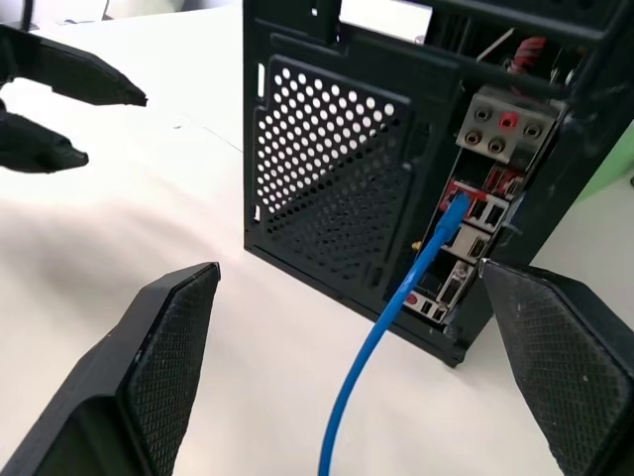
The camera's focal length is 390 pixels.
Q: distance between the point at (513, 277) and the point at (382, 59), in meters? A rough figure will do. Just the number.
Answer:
0.13
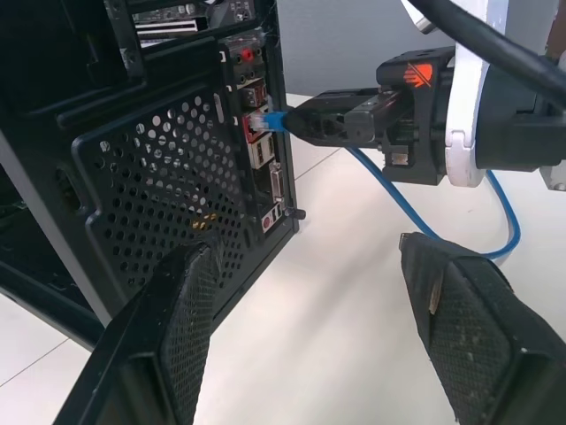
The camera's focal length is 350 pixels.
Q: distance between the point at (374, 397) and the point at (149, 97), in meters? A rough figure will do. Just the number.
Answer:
0.21
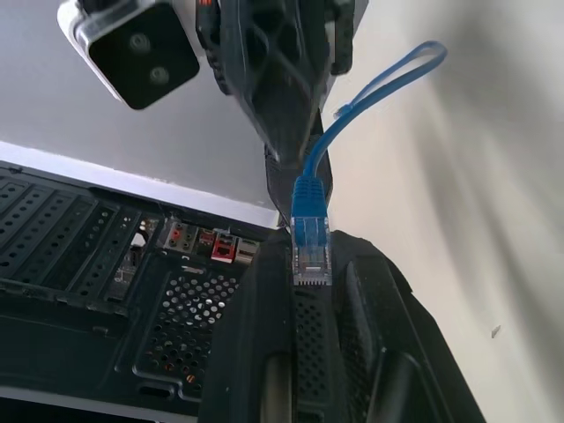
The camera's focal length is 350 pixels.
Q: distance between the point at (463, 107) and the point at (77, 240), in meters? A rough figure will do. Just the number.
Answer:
0.30
